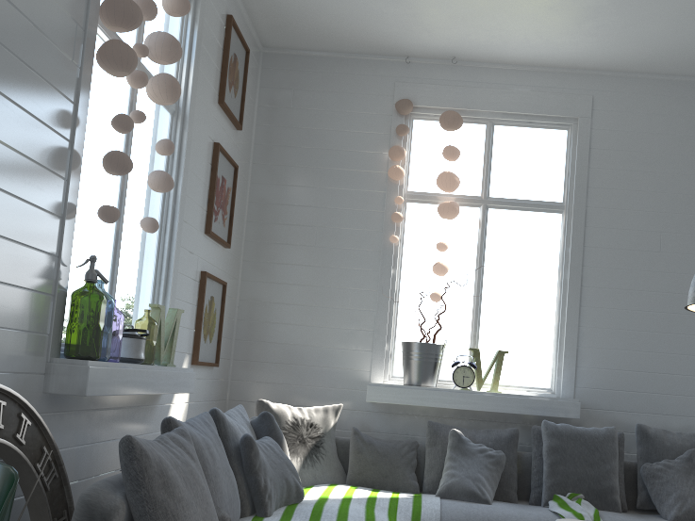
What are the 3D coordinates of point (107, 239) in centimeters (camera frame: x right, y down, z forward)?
(-109, -9, 389)

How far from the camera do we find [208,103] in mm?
5170

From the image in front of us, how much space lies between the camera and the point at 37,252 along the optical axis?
121 inches

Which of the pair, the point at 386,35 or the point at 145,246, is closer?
the point at 145,246

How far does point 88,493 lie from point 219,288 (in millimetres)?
3042

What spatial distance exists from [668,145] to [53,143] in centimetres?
458

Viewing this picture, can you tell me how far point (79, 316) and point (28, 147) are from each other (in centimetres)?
485

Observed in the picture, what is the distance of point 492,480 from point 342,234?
7.00 ft

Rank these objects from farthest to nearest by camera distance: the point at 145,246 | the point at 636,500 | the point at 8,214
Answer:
the point at 636,500 → the point at 145,246 → the point at 8,214

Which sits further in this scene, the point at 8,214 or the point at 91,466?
the point at 91,466

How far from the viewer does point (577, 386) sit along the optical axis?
5930 millimetres

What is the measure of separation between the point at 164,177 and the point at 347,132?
102 inches

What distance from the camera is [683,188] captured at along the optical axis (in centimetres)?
608

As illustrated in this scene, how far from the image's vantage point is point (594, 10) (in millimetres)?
5316

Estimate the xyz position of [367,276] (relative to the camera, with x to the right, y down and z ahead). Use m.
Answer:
(0.15, 0.12, 6.19)

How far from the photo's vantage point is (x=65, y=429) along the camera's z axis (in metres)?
3.39

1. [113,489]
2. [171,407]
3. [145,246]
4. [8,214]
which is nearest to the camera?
[113,489]

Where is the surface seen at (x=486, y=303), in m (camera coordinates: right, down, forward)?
(1.03, 0.32, 6.15)

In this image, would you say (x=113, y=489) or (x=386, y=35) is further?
(x=386, y=35)

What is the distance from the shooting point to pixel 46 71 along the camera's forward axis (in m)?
3.08

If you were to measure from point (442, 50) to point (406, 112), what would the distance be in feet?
1.68

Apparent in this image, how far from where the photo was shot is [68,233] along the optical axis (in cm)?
330

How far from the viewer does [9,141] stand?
9.36 ft
